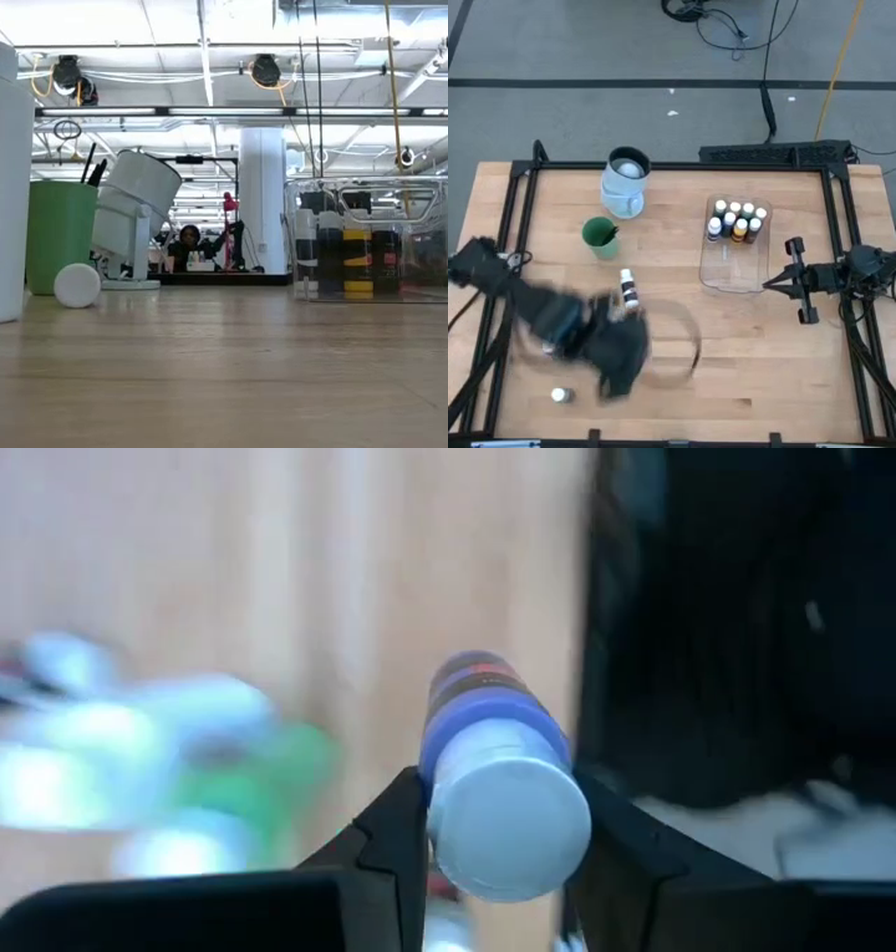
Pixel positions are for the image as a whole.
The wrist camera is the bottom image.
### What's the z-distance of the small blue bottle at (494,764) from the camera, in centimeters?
about 7 centimeters

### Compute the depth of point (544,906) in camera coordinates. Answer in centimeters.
about 33 centimeters

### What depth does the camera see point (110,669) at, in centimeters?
about 28 centimeters

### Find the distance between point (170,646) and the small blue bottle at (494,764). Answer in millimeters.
about 279 millimeters

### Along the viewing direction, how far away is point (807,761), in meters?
about 0.35 meters

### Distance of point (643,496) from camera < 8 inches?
no

